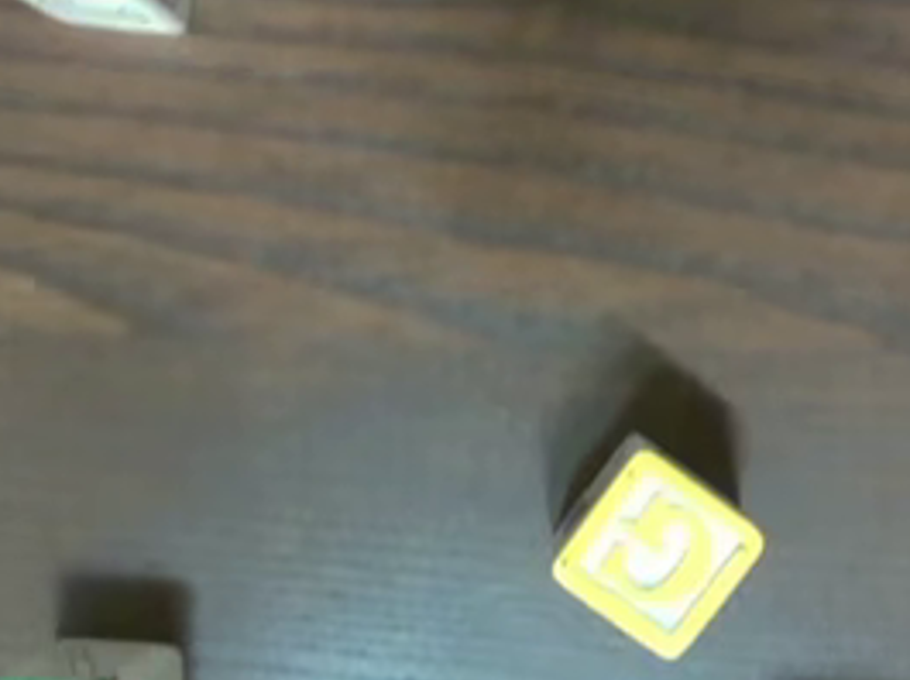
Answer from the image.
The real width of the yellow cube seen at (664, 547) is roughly 0.033 metres.
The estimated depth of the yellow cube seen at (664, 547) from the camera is 0.212 metres.
